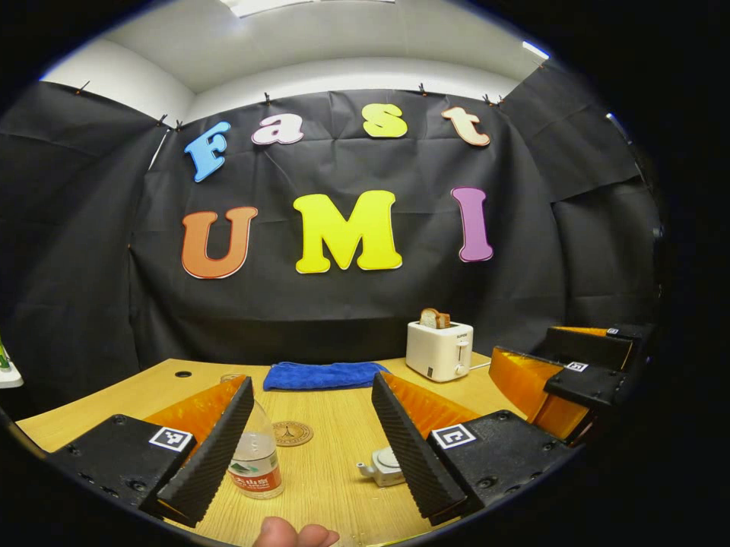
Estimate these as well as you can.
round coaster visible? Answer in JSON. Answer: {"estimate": true}
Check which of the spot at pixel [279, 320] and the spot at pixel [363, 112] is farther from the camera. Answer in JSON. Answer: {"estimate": "spot at pixel [363, 112]"}
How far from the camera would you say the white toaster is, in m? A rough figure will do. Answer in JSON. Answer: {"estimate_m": 0.53}
